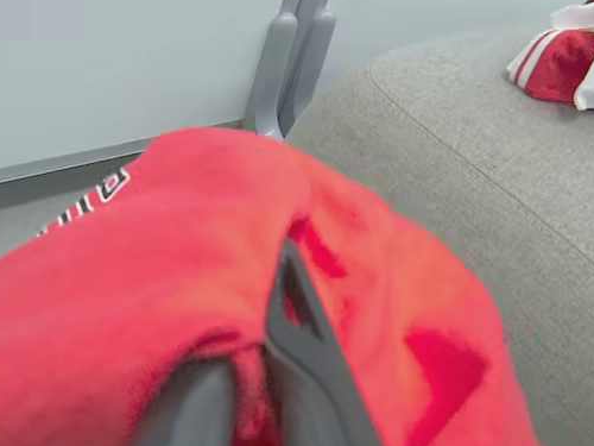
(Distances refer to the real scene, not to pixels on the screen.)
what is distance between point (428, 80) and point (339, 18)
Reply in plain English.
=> Looks like 0.388 m.
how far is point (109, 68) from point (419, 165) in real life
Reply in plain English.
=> Approximately 0.362 m.
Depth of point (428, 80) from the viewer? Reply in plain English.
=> 0.453 m from the camera.
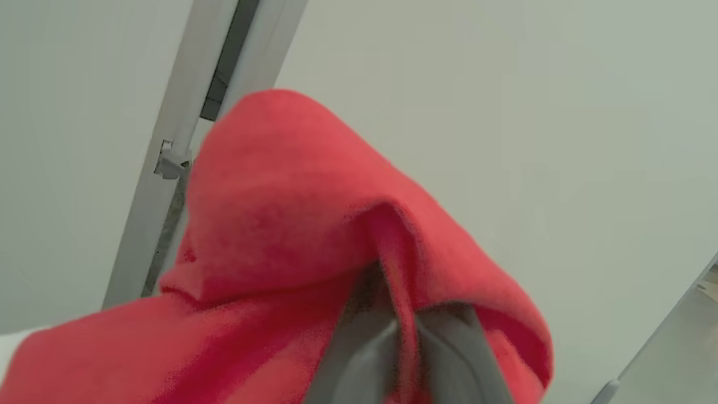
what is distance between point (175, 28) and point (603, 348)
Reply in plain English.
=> Looks like 0.959 m.
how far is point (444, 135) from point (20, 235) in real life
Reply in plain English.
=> Approximately 0.443 m.
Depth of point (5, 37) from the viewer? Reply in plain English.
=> 0.389 m from the camera.
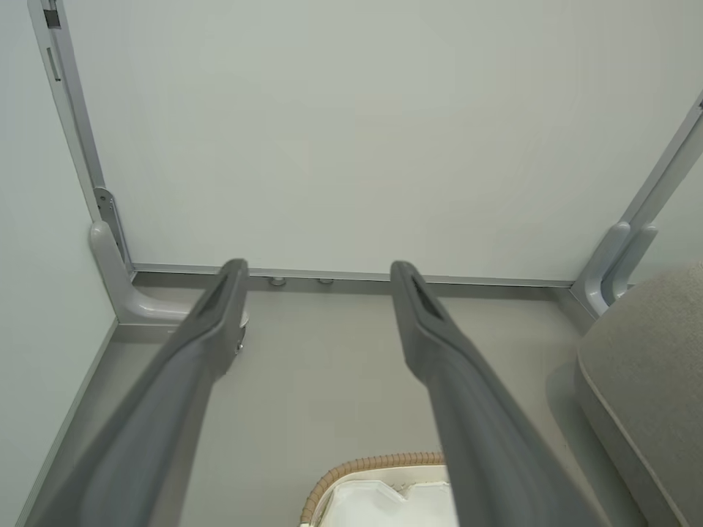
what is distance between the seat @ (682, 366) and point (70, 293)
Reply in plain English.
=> Looks like 0.744 m.
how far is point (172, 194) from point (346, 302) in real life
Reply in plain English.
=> Approximately 0.410 m.
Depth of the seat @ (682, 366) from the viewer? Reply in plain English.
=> 0.450 m from the camera.
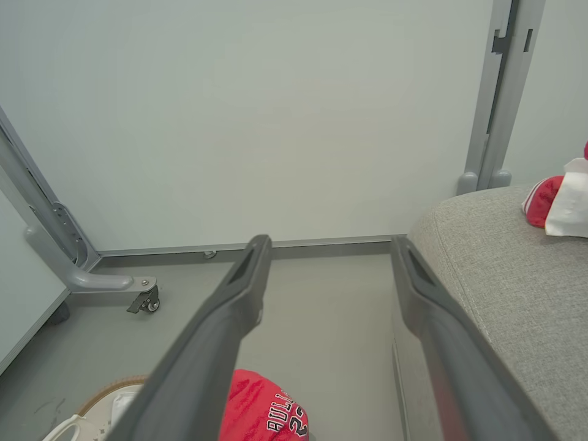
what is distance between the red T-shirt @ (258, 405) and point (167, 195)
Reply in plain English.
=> Looks like 0.524 m.
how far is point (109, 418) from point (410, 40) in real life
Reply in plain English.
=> Approximately 0.748 m.
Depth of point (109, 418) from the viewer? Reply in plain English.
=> 0.435 m from the camera.
